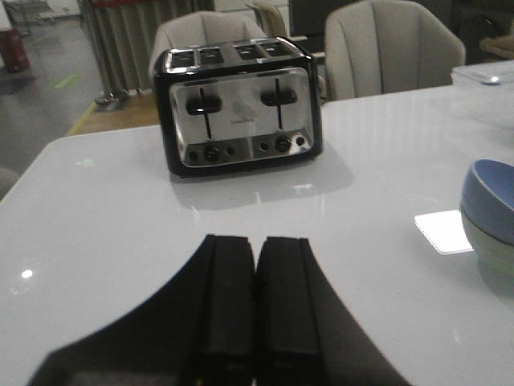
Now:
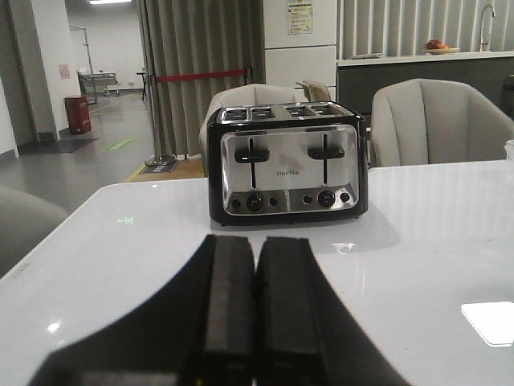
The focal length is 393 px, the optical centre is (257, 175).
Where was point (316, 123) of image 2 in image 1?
[267, 67]
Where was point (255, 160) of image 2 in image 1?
[208, 111]
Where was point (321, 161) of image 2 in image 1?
[275, 107]
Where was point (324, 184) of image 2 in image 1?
[280, 130]
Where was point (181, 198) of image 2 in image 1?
[136, 149]
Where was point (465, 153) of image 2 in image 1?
[416, 75]
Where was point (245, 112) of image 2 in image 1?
[192, 54]
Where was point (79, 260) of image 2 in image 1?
[37, 227]
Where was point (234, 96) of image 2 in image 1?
[181, 27]
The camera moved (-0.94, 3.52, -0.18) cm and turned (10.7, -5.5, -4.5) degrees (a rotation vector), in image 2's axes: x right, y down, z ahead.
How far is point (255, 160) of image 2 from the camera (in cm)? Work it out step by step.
In image 1: (208, 111)
Lens distortion: small
With the camera's turn undone = (208, 111) rotated by (-10.7, 5.5, 4.5) degrees = (249, 183)
Parallax in y = 183 - 160 = 23 px
Pixels from centre = 183 - 175 = 8 px
Depth = (focal length * move down - pixels from centre * move ahead) / parallax = (393 * 3.52 - 8 * (-0.18)) / 23 = (1383.36 - (-1.44)) / 23 = 1384.8 / 23 = 60.2 cm
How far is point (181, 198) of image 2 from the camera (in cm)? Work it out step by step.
In image 1: (136, 149)
Lens distortion: small
With the camera's turn undone = (136, 149) rotated by (-10.7, 5.5, 4.5) degrees = (175, 215)
Parallax in y = 215 - 198 = 17 px
Pixels from centre = 215 - 175 = 40 px
Depth = (focal length * move down - pixels from centre * move ahead) / parallax = (393 * 3.52 - 40 * (-0.18)) / 17 = (1383.36 - (-7.2)) / 17 = 1390.56 / 17 = 81.8 cm
